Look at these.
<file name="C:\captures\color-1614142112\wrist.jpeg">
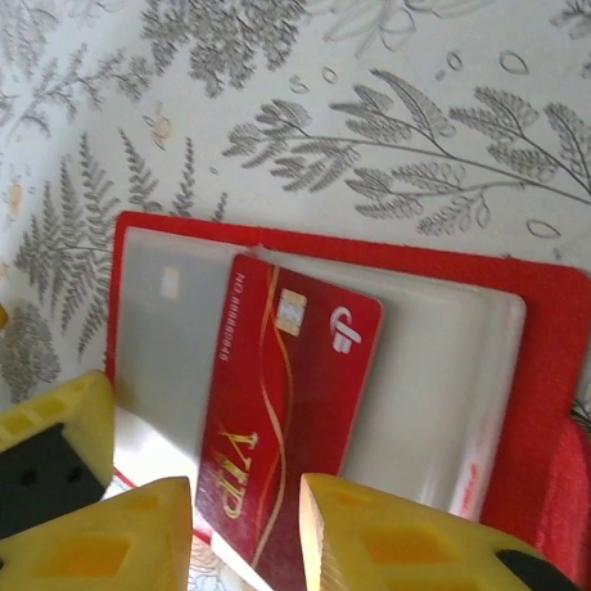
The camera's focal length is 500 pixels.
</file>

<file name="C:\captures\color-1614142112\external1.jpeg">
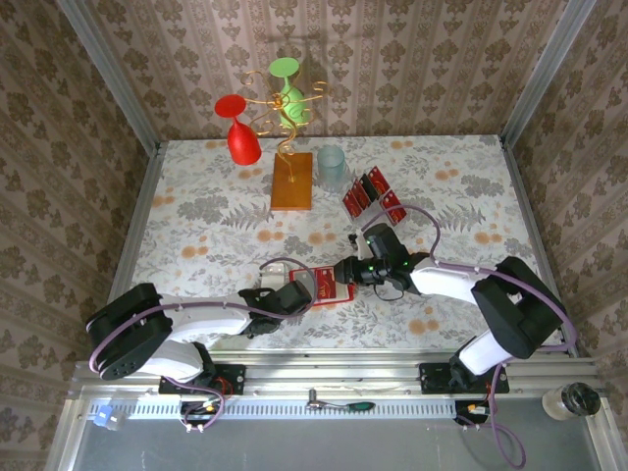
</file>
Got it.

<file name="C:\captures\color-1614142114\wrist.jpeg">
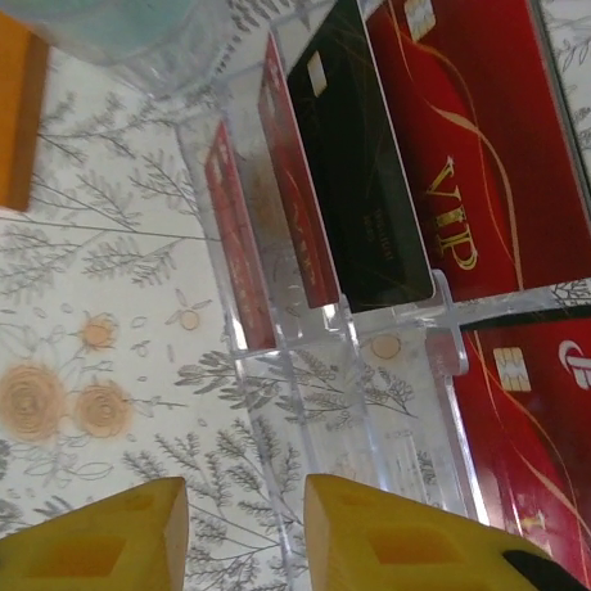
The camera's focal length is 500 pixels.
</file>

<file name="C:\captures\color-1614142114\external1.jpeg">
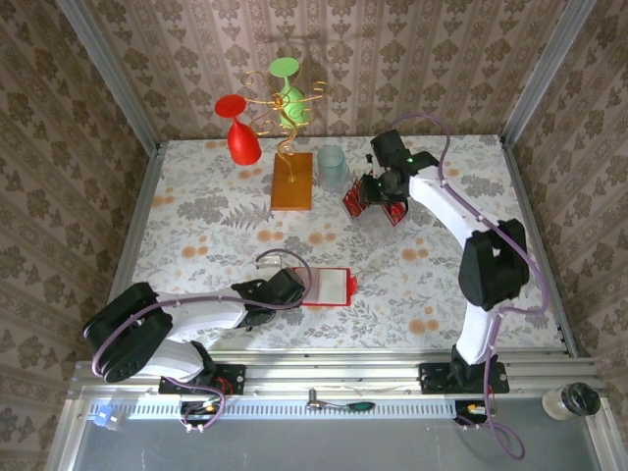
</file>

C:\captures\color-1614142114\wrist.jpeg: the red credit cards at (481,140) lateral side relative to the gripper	right
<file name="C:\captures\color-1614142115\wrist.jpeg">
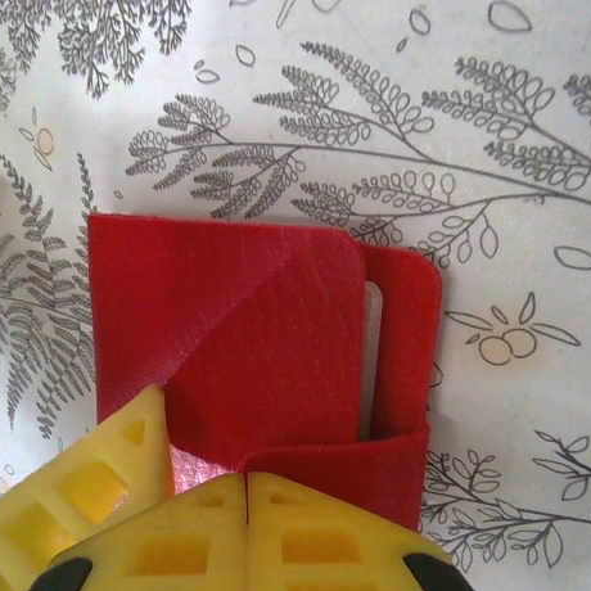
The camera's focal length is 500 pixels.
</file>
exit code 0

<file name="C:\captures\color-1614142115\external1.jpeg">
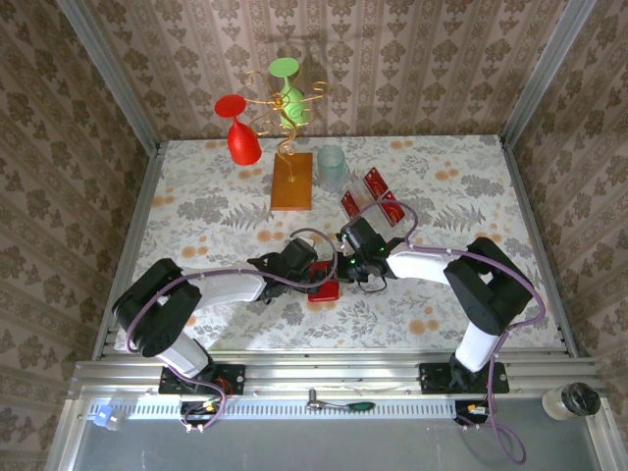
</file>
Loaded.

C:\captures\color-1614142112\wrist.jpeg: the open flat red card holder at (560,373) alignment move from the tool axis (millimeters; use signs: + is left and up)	(-64, 17)
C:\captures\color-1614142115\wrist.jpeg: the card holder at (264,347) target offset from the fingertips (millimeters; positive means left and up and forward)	(-3, 24, 14)
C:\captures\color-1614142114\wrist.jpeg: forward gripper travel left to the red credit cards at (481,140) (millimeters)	55
